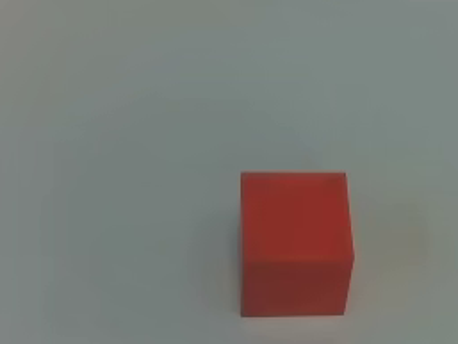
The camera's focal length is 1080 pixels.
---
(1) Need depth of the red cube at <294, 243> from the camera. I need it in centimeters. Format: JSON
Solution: {"estimate_cm": 35.5}
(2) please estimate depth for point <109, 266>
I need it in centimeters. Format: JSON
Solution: {"estimate_cm": 39.4}
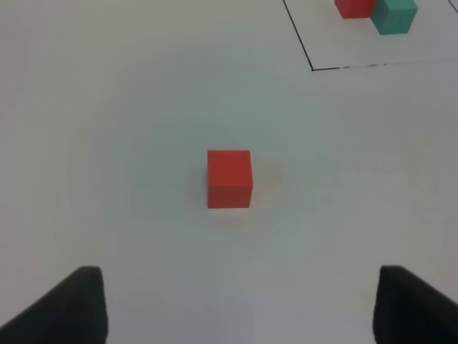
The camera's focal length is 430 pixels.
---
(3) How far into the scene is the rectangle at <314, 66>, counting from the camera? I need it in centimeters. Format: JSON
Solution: {"estimate_cm": 49.4}
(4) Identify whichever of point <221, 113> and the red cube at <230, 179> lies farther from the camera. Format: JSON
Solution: {"estimate": "point <221, 113>"}
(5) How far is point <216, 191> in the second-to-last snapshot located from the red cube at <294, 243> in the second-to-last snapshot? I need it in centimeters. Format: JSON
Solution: {"estimate_cm": 6.7}
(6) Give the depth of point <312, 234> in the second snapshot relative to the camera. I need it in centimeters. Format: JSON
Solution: {"estimate_cm": 36.8}
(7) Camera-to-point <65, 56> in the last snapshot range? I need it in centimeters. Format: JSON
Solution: {"estimate_cm": 49.3}
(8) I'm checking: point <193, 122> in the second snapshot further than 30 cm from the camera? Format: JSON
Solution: {"estimate": true}
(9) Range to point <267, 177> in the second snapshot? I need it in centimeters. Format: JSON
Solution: {"estimate_cm": 40.2}
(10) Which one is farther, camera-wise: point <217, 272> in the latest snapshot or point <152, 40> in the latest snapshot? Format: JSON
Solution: {"estimate": "point <152, 40> in the latest snapshot"}
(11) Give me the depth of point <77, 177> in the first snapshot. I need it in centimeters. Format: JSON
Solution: {"estimate_cm": 42.0}
